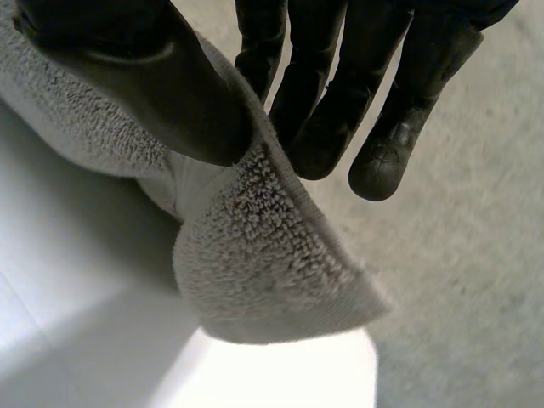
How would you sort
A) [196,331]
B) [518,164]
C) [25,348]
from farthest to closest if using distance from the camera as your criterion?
1. [518,164]
2. [196,331]
3. [25,348]

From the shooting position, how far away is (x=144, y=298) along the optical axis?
338 mm

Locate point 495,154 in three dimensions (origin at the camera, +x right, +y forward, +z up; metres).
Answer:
(0.406, 0.594, 0.084)

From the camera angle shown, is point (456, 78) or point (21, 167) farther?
point (456, 78)

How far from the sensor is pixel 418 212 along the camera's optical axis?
65.0 centimetres

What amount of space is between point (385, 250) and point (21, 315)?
0.604 metres

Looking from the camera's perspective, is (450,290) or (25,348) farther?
(450,290)

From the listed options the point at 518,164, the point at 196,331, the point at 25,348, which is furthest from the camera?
the point at 518,164

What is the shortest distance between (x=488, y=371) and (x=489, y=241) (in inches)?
10.16

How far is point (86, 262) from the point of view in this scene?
0.313 meters

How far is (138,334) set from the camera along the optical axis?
0.314 meters

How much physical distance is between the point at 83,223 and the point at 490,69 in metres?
0.674

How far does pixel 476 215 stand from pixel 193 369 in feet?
1.834

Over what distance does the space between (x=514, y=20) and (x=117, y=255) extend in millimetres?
710

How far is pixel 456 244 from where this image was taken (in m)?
0.635

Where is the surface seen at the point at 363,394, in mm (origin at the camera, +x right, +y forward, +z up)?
(153, 538, -314)

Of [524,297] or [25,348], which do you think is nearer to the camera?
[25,348]

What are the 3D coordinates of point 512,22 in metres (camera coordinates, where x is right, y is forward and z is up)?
(0.413, 0.564, 0.303)

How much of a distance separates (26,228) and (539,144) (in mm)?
743

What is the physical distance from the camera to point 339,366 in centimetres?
53.2

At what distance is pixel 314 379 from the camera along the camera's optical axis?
461 millimetres

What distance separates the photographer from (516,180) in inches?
23.20

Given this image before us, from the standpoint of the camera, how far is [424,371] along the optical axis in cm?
68.7
